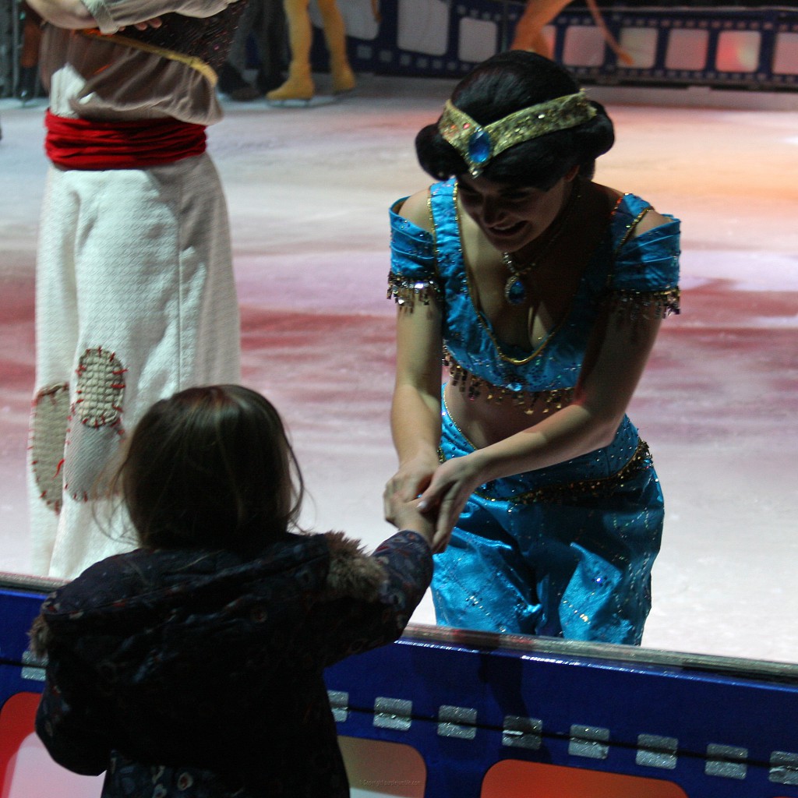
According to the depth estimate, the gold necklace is 8.6 ft from the camera.
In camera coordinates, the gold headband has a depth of 7.9 ft.
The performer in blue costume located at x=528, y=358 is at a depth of 8.6 ft.
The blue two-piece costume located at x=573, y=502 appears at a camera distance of 8.9 ft.
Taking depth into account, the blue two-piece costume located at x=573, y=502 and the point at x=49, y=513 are 3.8 ft apart.
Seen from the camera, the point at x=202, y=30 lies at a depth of 10.5 ft.
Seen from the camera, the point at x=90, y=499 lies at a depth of 10.7 ft.
